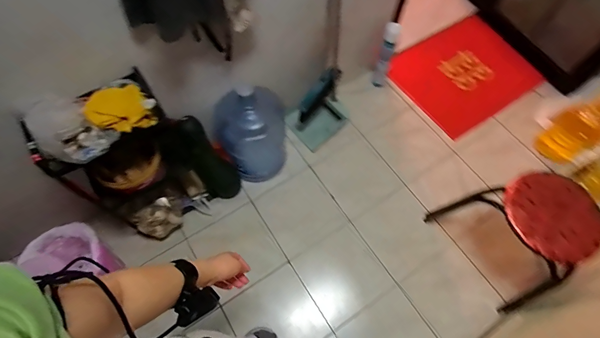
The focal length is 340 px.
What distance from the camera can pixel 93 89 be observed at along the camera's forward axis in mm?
922

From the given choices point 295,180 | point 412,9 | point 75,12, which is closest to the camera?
point 75,12

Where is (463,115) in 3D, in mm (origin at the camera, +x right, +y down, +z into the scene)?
(782, -258, 1635)

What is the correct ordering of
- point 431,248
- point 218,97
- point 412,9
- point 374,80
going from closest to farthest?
point 218,97 < point 431,248 < point 374,80 < point 412,9

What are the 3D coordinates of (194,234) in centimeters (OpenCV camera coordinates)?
(-42.1, 26.0, 135.9)

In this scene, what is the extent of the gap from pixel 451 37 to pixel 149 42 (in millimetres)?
1553

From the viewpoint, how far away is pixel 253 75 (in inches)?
48.13

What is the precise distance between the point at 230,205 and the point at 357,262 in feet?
1.839

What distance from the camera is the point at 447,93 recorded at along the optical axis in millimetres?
1660

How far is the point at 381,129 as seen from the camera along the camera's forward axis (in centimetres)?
160.3

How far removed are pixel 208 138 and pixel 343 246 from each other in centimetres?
67.9

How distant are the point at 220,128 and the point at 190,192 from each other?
27.6cm

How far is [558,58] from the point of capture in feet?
5.088

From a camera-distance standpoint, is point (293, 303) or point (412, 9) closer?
point (293, 303)

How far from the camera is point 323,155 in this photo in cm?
151.5

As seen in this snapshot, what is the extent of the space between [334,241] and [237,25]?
866 mm

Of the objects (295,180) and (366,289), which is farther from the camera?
(295,180)

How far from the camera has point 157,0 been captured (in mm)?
799

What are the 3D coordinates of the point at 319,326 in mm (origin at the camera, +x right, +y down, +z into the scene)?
(70, 568, 1234)

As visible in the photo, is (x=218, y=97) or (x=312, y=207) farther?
(x=312, y=207)

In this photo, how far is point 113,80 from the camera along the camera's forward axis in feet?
3.083

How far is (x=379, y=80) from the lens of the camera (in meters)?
1.627

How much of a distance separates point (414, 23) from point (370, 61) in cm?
44.6
